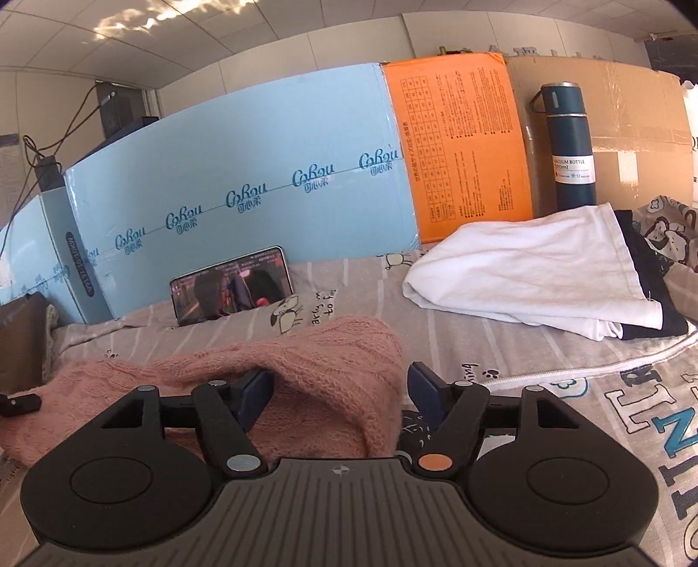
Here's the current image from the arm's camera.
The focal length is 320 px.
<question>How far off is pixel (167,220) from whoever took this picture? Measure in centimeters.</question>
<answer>The depth of pixel (167,220) is 37.2 centimeters.</answer>
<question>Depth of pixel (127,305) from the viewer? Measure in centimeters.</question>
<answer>Pixel (127,305) has a depth from the camera of 39.9 centimeters.</answer>
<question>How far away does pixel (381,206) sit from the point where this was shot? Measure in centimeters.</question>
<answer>The distance between the lens and pixel (381,206) is 41.1 centimeters.</answer>
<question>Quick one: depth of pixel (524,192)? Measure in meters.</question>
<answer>Along the camera's viewing axis, pixel (524,192) is 0.423 meters out.</answer>
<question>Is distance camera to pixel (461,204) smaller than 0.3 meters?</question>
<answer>no</answer>
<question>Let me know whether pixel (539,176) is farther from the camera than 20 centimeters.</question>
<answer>yes</answer>
